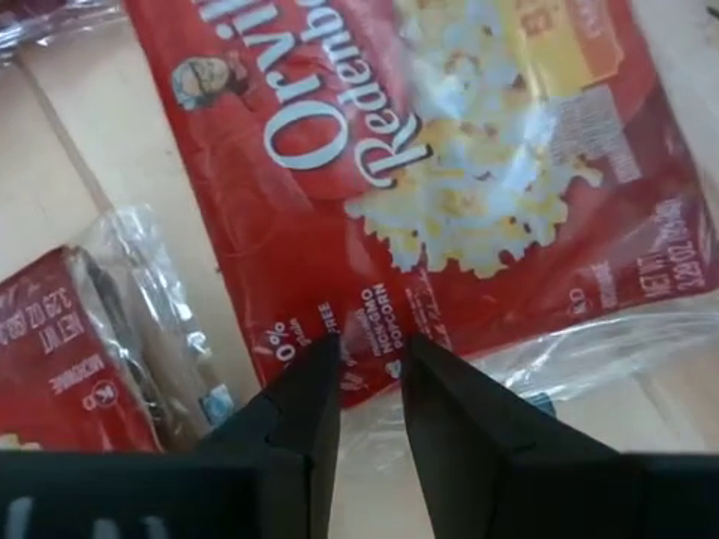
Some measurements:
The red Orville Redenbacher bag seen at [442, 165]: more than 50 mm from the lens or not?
Yes.
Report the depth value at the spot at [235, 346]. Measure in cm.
Roughly 11.3 cm.
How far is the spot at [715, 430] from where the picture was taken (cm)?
Roughly 11.4 cm.
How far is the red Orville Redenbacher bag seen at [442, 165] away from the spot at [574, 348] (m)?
Roughly 0.052 m.
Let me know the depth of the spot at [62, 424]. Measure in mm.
Roughly 95 mm.
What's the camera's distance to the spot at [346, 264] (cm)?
Roughly 11.0 cm.
